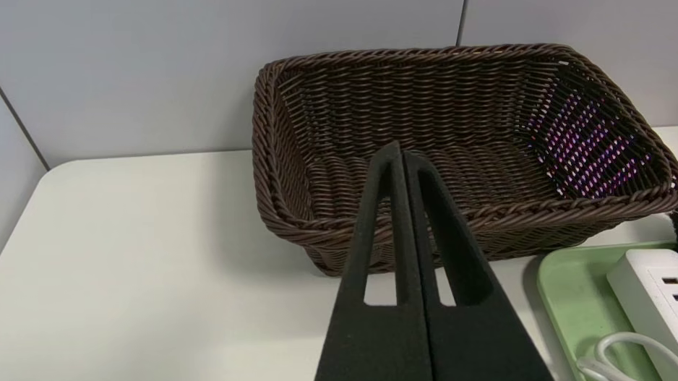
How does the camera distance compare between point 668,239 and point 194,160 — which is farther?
point 194,160

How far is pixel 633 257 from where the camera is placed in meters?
0.340

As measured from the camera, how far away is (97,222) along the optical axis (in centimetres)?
42.2

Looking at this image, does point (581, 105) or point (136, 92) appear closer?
point (581, 105)

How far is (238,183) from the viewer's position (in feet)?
1.486

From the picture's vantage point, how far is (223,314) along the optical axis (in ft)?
1.170

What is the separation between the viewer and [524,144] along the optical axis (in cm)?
46.5

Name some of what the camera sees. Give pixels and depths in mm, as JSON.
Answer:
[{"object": "brown basket", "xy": [462, 132], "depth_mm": 462}]

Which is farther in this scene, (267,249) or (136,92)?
(136,92)

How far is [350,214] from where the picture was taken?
410 millimetres

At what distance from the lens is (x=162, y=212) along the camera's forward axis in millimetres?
429

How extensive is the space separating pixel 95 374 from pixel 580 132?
42.7 centimetres

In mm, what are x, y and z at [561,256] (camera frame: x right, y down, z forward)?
(181, 53, 369)

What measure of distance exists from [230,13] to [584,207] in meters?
0.306

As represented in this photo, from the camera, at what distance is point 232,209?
0.431 meters

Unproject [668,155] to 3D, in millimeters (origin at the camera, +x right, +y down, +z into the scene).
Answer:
(237, -25, 321)

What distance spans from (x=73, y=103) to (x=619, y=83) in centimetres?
53.1

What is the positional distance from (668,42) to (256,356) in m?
0.466
